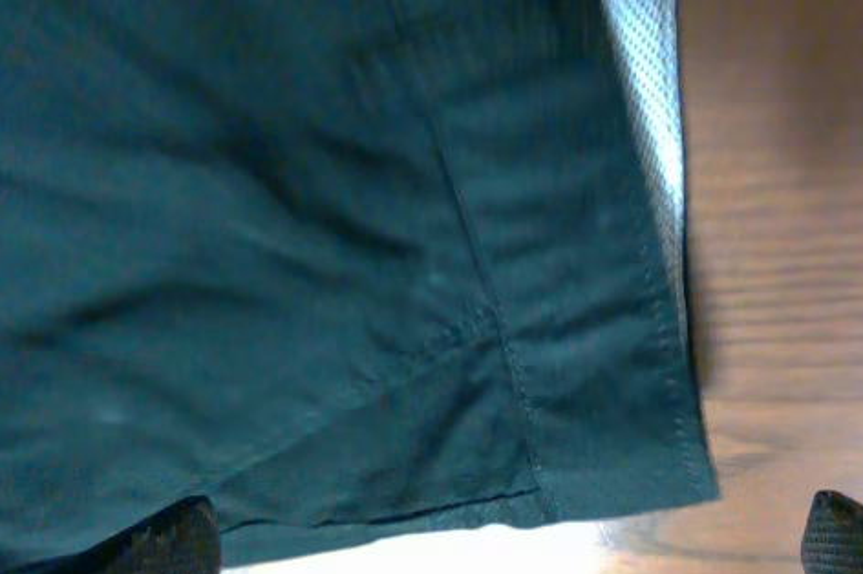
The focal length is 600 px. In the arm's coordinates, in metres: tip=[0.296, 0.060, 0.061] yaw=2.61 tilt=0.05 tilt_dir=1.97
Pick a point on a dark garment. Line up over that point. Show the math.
Dark garment: pixel (302, 308)
Going straight down, the gripper lands at: (496, 331)
Error right in the image ≈ -0.052 m
Error up in the image ≈ 0.008 m
Image right, in the arm's axes = (cos(yaw), sin(yaw)) = (cos(2.61), sin(2.61)) = (-0.862, 0.507)
Image up, in the arm's axes = (-sin(yaw), cos(yaw)) = (-0.507, -0.862)
Move = error right × image right + error up × image up = -0.052 × (-0.862, 0.507) + 0.008 × (-0.507, -0.862) = (0.041, -0.033) m
New position = tip + move = (0.296, 0.060) + (0.041, -0.033) = (0.337, 0.027) m
Length of the move = √(0.041² + (-0.033)²) = 0.053 m
Already lined up (within 0.02 m)? 0.053 ≥ 0.02, so no
